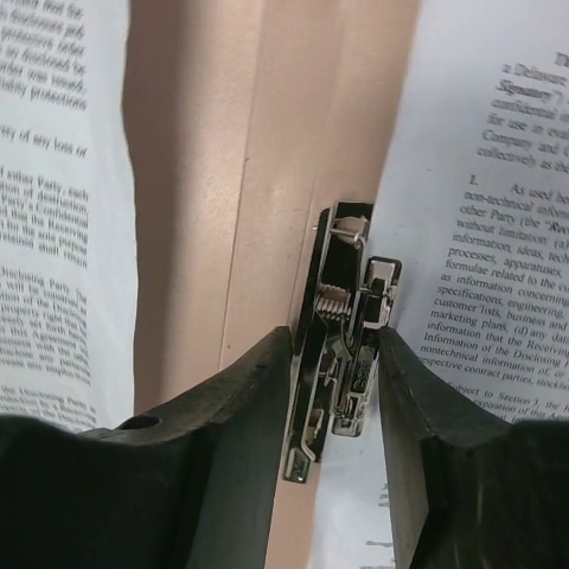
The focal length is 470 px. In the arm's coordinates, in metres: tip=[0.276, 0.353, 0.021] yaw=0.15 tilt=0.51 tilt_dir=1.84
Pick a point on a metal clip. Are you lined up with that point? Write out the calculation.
Metal clip: pixel (347, 302)
Going straight down, the gripper lands at: (334, 340)
Offset right in the image ≈ 0.004 m
Offset up in the image ≈ 0.014 m
Image right, in the arm's axes = (cos(yaw), sin(yaw)) = (cos(0.15), sin(0.15)) = (0.989, 0.149)
Image up, in the arm's axes = (-sin(yaw), cos(yaw)) = (-0.149, 0.989)
Move = offset right × image right + offset up × image up = 0.004 × (0.989, 0.149) + 0.014 × (-0.149, 0.989) = (0.002, 0.014) m
Goal = tip + move = (0.276, 0.353) + (0.002, 0.014) = (0.278, 0.367) m
Distance to move = √(0.002² + 0.014²) = 0.014 m
Lined up (within 0.02 m)? 0.014 < 0.02, so yes
